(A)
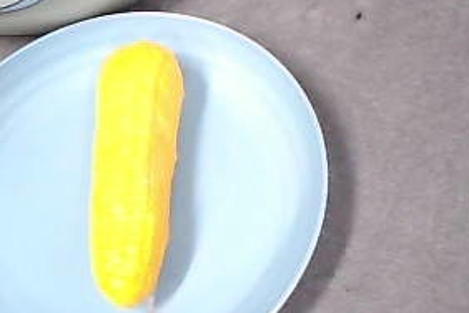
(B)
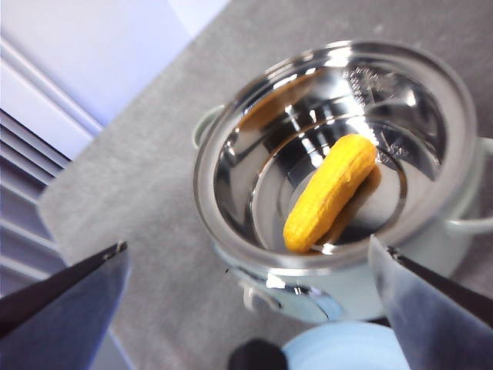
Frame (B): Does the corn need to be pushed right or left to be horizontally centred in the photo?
left

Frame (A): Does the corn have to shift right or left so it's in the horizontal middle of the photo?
right

